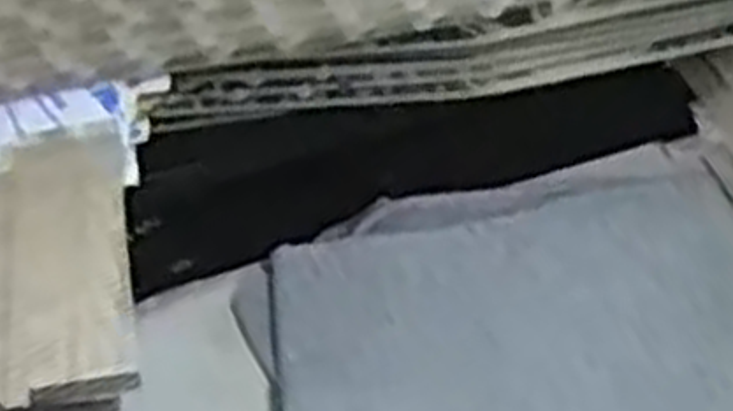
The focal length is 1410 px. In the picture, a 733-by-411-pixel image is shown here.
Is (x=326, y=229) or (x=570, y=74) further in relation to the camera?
(x=326, y=229)

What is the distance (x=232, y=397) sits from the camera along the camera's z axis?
0.416 metres

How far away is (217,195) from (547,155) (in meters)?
0.114

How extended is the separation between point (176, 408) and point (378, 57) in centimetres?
11.7

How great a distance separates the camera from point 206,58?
0.392 metres

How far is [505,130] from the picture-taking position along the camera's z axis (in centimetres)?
45.9

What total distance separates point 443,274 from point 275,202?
0.057 meters

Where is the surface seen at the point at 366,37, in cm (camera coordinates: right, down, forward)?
(0.0, -4.7, 39.6)

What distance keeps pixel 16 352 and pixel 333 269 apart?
0.407 ft

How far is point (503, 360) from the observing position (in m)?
0.408

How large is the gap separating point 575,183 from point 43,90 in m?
0.176

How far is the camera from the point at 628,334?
16.24 inches

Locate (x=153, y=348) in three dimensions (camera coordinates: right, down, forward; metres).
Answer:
(-0.064, 0.043, 0.425)

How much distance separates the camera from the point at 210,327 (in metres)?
0.438

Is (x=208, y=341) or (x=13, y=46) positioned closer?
(x=13, y=46)

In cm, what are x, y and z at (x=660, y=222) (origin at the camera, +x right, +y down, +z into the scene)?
(9.2, 0.5, 44.3)

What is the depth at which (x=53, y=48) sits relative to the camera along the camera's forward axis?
0.378m

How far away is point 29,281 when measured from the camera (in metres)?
0.353

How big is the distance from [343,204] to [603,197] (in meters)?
0.084

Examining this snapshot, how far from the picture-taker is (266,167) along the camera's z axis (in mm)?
431
